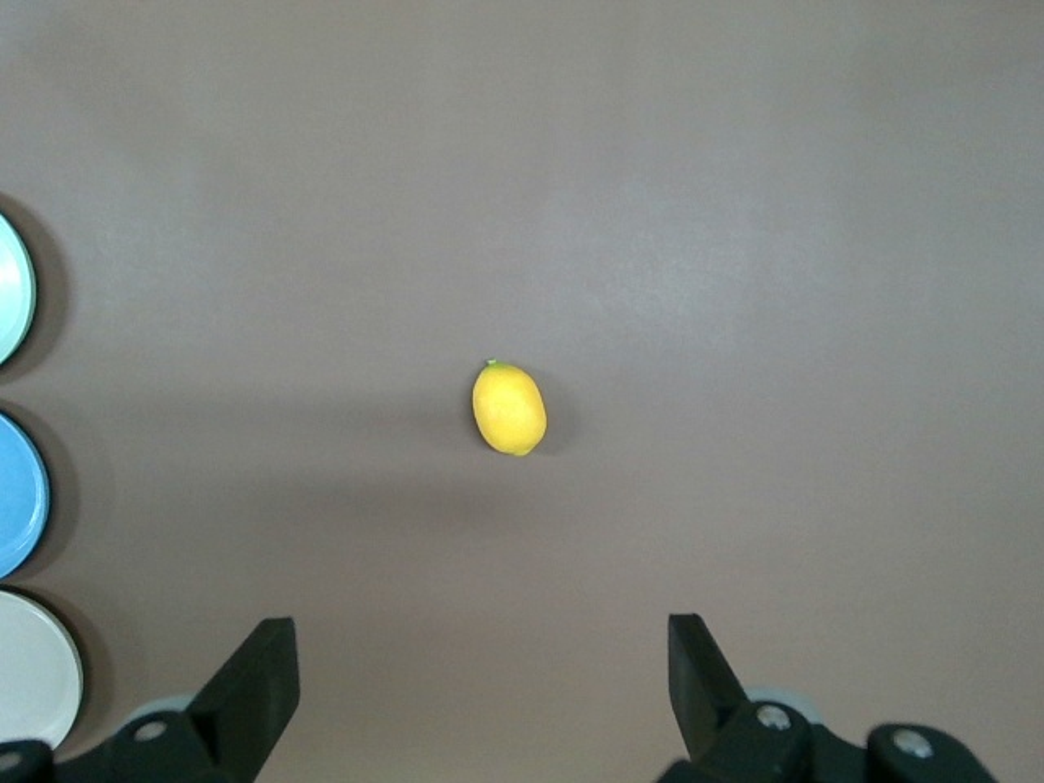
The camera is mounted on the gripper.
Query: In the picture, would the lemon be moved right or left to get to the blue plate seen at [23, 473]?
Result: Left
Query: Suppose the fingers open to 3 cm. Is the lemon narrow enough to slip between them? True or false?
Result: False
